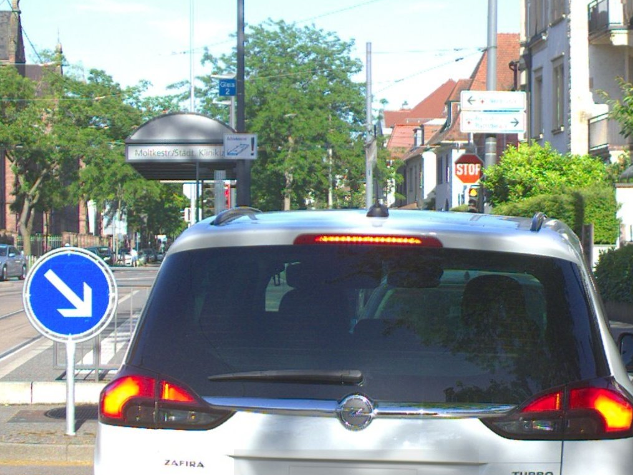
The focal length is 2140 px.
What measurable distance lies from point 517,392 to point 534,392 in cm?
8

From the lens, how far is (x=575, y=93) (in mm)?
70106

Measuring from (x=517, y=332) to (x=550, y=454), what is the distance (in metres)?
0.38

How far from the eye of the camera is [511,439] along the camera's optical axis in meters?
6.25

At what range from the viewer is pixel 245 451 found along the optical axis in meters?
6.27

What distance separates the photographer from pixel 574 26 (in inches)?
2760

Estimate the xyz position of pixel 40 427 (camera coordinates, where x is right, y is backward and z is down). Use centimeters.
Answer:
(-202, -1560, 138)

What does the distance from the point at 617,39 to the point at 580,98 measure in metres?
3.63

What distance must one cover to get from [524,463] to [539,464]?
5 cm

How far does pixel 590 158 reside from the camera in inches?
2339

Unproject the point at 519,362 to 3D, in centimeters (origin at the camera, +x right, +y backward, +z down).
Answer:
(59, -620, 36)

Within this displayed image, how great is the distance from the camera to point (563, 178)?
57.5 m

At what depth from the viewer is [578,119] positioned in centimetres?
6920

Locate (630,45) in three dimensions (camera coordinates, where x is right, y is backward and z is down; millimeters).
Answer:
(9830, -66850, -5957)

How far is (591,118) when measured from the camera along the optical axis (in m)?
66.8

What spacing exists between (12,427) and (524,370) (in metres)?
10.1

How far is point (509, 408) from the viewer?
20.3 feet
